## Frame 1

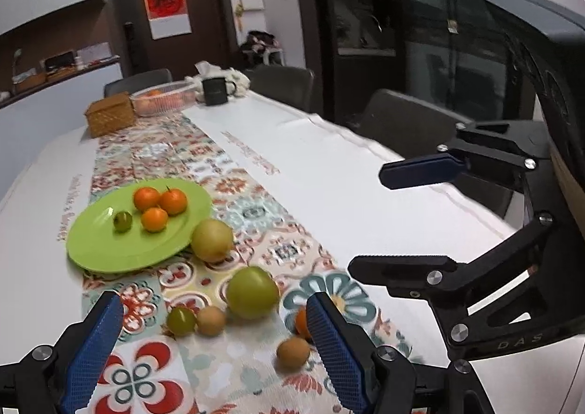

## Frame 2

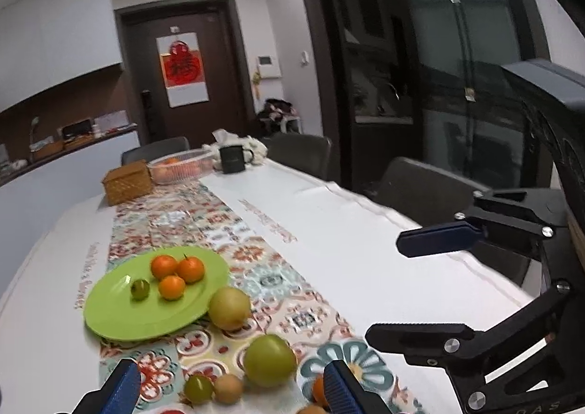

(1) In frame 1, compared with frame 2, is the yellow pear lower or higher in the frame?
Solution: Higher
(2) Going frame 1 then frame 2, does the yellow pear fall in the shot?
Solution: Yes
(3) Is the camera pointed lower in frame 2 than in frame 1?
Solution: No
